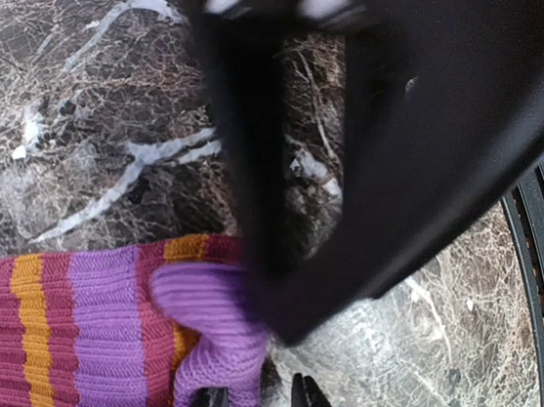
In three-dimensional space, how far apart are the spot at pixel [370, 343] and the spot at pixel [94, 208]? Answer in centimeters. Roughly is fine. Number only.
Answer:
11
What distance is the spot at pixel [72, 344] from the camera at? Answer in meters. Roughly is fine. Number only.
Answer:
0.08
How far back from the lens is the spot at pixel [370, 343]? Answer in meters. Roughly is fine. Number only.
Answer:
0.11
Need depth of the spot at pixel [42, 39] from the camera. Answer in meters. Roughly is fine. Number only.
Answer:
0.10
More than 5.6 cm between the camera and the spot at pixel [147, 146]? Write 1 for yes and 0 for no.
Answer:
1
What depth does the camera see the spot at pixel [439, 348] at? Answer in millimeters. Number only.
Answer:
118
